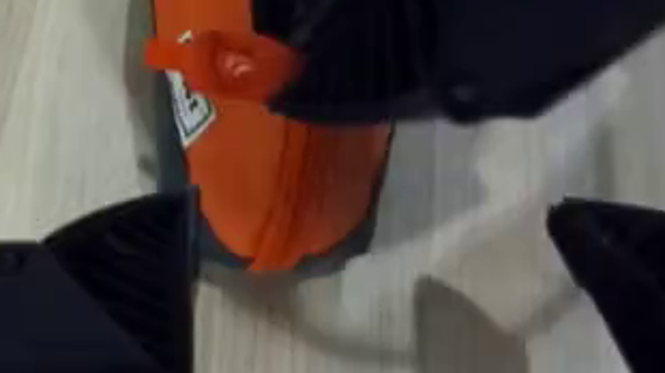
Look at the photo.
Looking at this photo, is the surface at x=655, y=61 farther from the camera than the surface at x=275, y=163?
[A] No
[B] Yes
B
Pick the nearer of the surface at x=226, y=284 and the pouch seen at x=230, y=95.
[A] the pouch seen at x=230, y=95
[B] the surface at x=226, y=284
A
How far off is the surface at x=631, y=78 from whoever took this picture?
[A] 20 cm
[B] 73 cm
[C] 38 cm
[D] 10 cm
C
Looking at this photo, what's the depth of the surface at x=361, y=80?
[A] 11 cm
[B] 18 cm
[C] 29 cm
B
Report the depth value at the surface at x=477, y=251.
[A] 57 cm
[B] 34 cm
B
